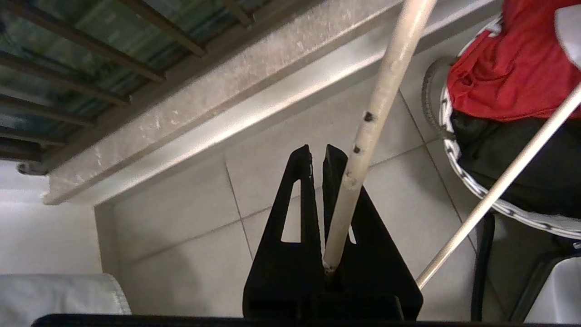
Find the depth of the tiled floor seen at 182,218. Measure in mm. No need to be exact.
Answer: 1087 mm
Of the two, the surface at 451,190 and the surface at 267,120, which is closest to the camera?
Answer: the surface at 451,190
the depth at the surface at 233,231, in mm? No need to be exact.
Answer: 995 mm
Which is farther from the spot the photo was taken from, the surface at 66,73 or the surface at 46,252?
Answer: the surface at 46,252
ok so the surface at 253,71 and the surface at 485,46, which one is further away from the camera in this shot
Answer: the surface at 253,71
What's the straight distance from the surface at 451,190 over to the tiled floor seen at 182,218, in mm? No need to be exact.
Answer: 891 mm
